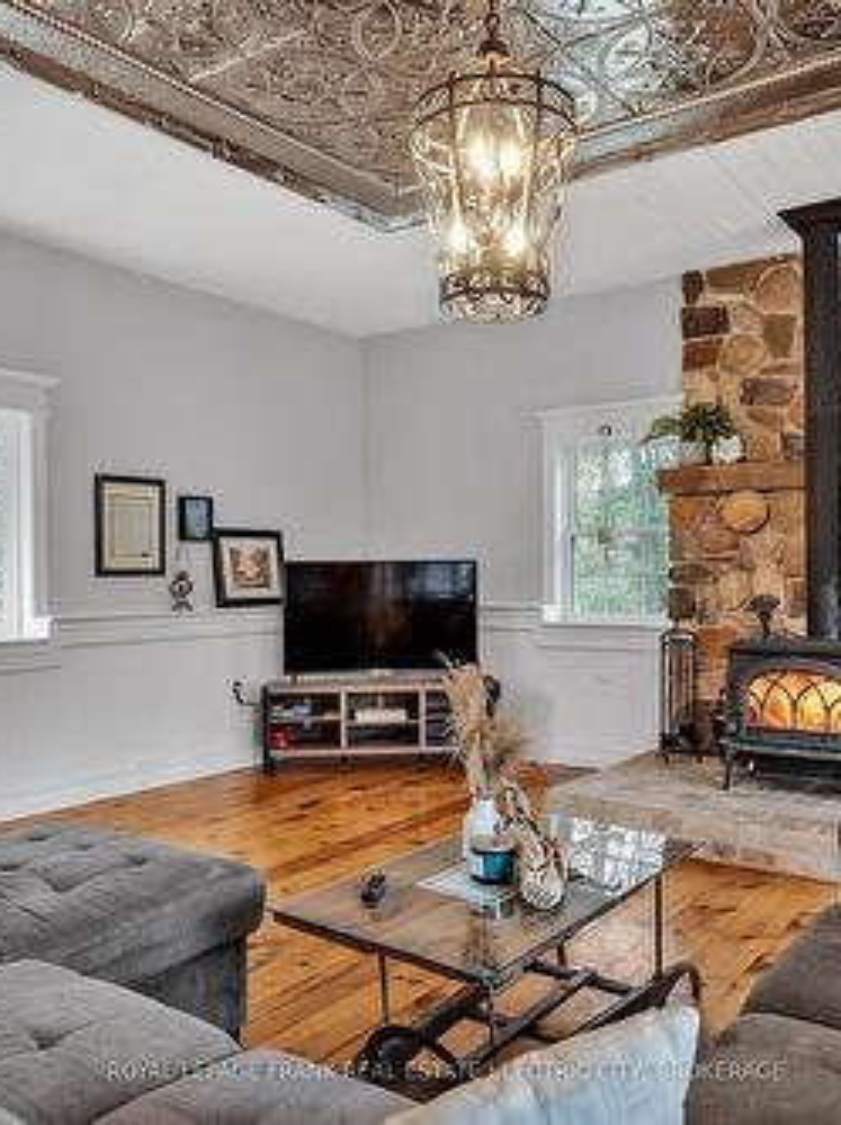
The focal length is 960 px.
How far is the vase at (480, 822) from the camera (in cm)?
242.2
